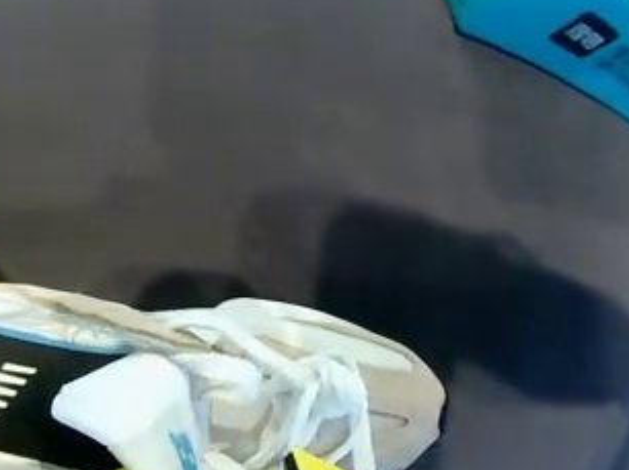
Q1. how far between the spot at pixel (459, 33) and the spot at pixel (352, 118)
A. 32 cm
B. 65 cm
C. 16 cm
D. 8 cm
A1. C

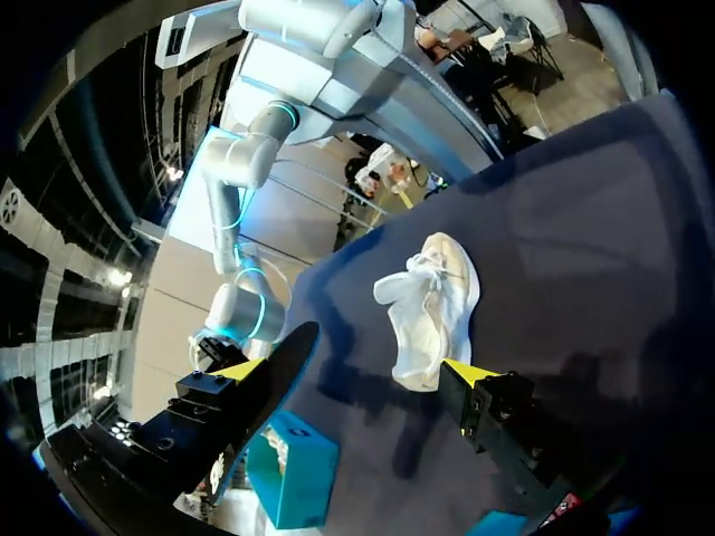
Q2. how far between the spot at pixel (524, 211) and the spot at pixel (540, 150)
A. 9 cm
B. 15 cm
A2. B

